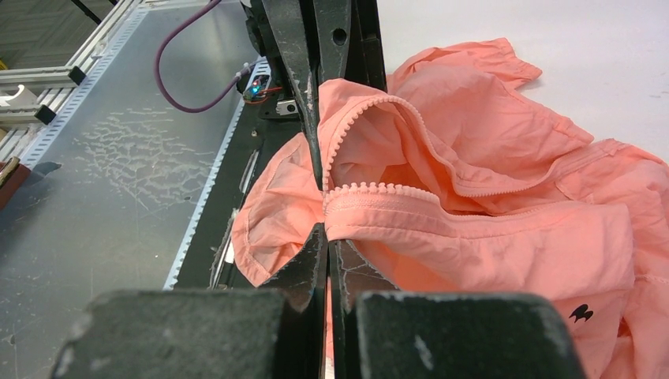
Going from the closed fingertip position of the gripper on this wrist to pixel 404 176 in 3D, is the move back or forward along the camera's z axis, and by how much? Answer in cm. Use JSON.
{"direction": "forward", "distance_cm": 5.8}

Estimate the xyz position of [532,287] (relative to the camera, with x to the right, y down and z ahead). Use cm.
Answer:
(12.7, 6.2, 21.5)

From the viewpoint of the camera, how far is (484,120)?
0.37 m

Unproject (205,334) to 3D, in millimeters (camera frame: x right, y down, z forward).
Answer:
(-12, 13, 32)

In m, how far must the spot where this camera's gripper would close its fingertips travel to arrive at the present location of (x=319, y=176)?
0.04

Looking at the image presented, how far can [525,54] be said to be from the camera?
1.649 feet

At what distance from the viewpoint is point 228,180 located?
0.47 m

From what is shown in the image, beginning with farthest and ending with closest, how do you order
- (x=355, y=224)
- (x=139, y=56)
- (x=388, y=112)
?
(x=139, y=56), (x=388, y=112), (x=355, y=224)

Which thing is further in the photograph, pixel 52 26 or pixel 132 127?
pixel 52 26

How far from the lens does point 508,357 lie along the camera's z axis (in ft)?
0.10

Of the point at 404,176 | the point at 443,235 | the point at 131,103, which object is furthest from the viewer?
the point at 131,103

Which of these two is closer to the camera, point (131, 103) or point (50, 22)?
point (131, 103)

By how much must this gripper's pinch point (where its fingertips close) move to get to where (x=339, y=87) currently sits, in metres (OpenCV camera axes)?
(0.005, -0.069, 0.024)

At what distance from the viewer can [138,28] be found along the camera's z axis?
0.75 m

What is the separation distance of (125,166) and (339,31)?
47.3 cm

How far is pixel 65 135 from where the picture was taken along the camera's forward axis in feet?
1.95

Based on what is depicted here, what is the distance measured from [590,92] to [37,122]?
2.934 feet

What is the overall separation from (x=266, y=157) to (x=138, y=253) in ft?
0.68

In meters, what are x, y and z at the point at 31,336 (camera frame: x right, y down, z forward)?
(-0.358, 0.174, 0.403)

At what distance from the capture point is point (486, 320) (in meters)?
0.03

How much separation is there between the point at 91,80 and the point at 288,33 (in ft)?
2.23

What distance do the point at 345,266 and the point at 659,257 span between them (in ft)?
1.05

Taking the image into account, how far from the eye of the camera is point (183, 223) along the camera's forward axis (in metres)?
0.45

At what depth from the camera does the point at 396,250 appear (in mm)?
138

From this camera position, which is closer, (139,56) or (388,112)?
(388,112)

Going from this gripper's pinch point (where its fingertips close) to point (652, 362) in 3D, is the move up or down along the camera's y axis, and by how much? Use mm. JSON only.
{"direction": "down", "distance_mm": 105}

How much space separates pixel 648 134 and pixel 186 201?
583 millimetres
